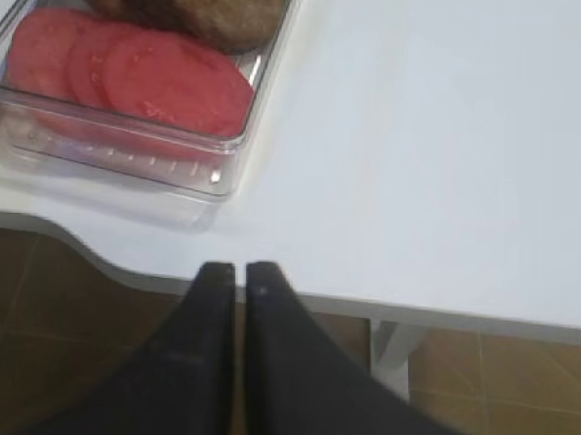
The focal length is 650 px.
Which object, point (551, 382) or point (164, 153), has more distance to the camera? point (551, 382)
Looking at this photo, is point (222, 35) farther from the camera than point (286, 350)? Write 1 for yes and 0 for no. 1
Please tell me whether point (120, 331) or point (439, 124) is farther from the camera. point (120, 331)
How far is point (577, 135) from me, looking through this camera? 36.4 centimetres
